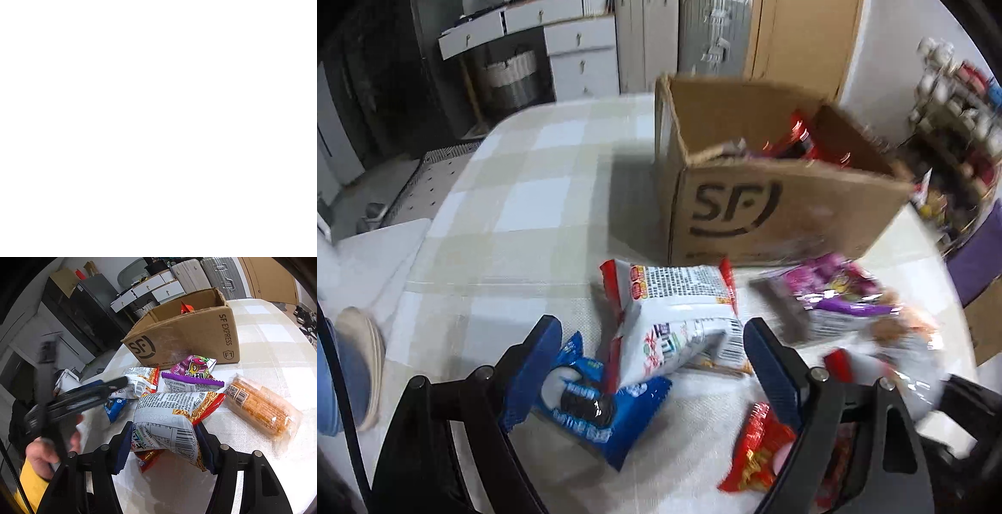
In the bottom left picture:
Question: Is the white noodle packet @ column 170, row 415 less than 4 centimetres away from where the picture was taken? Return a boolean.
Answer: False

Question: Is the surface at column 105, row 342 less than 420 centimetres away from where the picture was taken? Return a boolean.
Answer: True

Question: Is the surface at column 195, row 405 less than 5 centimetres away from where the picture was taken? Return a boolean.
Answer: False

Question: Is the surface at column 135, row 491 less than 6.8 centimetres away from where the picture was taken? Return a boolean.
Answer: False

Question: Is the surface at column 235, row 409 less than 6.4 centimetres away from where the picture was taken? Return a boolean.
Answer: False

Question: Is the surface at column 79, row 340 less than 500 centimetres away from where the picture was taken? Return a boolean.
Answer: True

